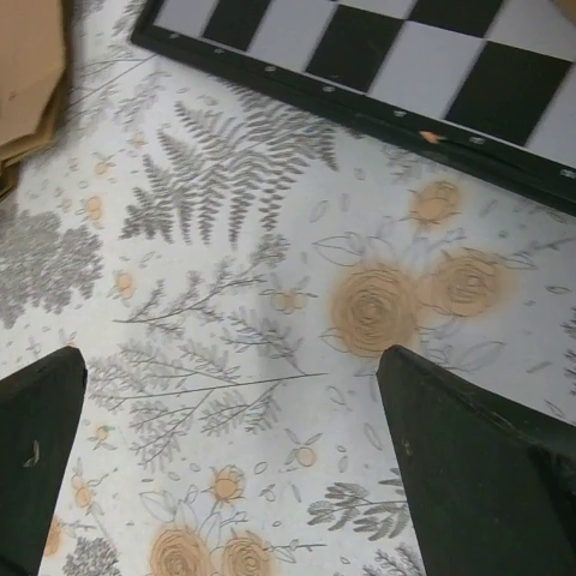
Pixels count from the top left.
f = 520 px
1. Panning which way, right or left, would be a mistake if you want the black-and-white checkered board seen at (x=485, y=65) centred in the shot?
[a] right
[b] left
b
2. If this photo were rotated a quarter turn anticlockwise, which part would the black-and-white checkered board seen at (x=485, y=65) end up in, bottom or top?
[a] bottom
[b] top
b
